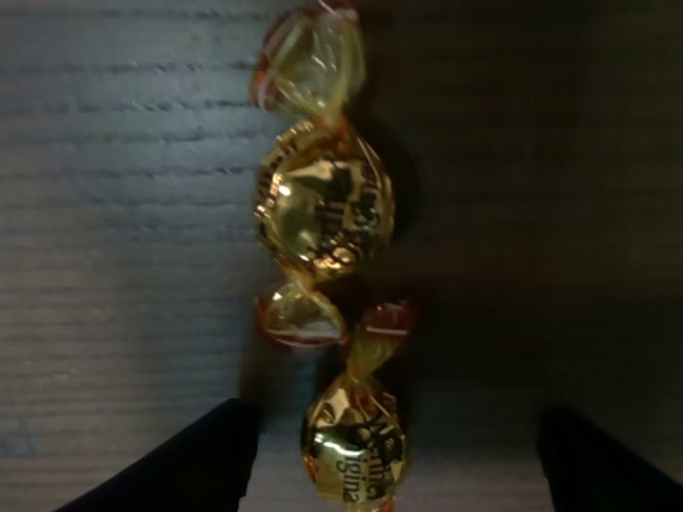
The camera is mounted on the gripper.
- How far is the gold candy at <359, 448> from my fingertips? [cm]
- 1.7 centimeters.
